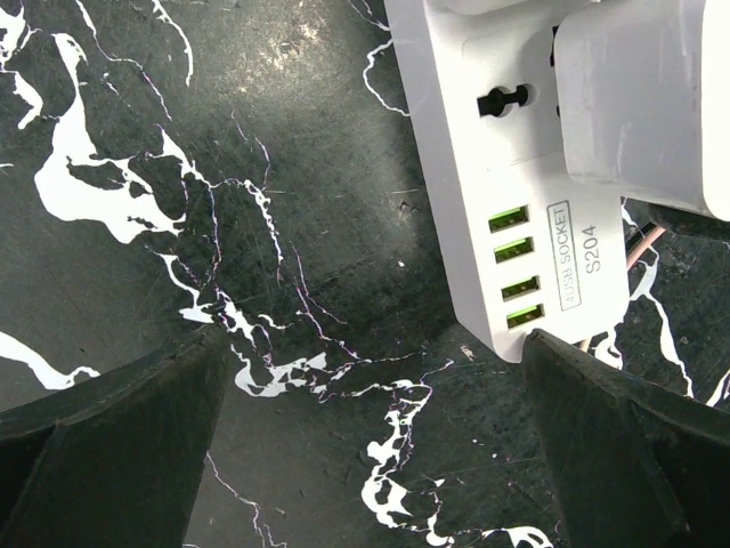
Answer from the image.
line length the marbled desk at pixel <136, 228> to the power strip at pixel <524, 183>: 11.3 cm.
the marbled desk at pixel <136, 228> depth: 14.8 cm.
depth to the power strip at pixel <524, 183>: 13.6 cm.
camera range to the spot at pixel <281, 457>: 17.8 cm.
